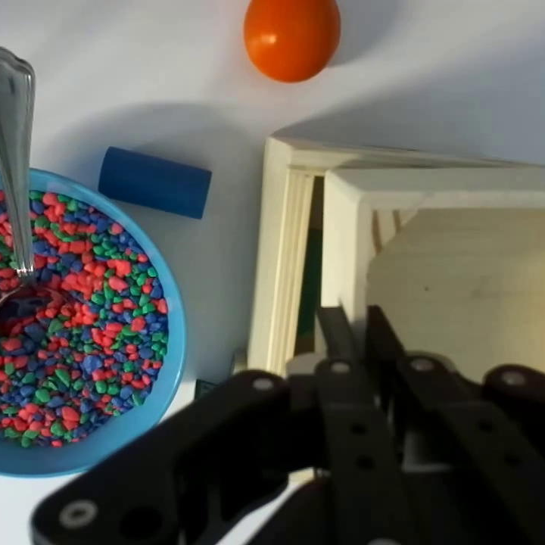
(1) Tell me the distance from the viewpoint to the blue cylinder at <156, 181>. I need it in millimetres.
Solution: 312 millimetres.
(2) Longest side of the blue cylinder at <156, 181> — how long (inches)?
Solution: Around 2.4 inches long.
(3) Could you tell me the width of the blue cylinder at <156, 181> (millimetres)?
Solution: Around 29 millimetres across.
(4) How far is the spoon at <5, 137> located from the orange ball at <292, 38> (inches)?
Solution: Around 5.8 inches.
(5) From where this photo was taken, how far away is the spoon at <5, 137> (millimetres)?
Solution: Maybe 228 millimetres.
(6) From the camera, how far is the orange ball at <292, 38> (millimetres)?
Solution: It's about 281 millimetres away.
